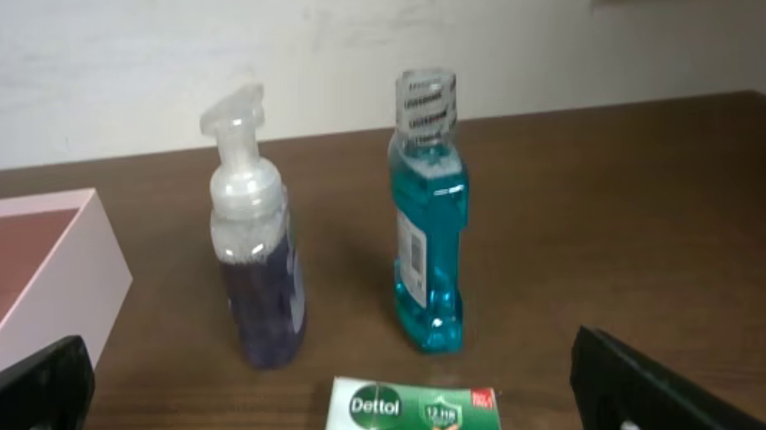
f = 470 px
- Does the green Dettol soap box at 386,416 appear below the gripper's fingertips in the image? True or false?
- True.
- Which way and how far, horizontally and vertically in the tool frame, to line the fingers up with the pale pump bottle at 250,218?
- Aligning the claw with the pale pump bottle at 250,218 in the gripper's frame takes 36 millimetres to the left and 49 millimetres down.
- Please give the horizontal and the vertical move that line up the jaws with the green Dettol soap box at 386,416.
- Move 36 millimetres to the right and 131 millimetres down.
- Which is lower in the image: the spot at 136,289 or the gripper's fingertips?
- In the image, the gripper's fingertips appear lower than the spot at 136,289.
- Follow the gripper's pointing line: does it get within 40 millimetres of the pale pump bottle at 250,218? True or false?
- False
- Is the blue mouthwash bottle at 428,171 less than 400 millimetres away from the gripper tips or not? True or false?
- True
